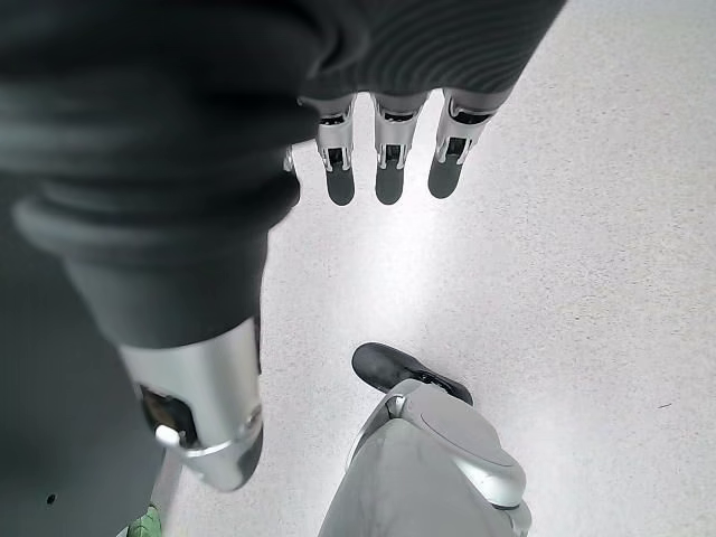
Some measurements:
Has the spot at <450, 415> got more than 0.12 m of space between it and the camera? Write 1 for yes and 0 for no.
1
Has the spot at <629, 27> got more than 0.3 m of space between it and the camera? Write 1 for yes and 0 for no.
1
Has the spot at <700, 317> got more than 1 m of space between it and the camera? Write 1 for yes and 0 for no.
0
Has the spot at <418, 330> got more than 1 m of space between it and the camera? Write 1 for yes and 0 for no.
0
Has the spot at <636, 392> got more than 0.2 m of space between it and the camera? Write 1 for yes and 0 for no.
1
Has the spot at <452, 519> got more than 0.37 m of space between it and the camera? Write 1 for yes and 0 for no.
0
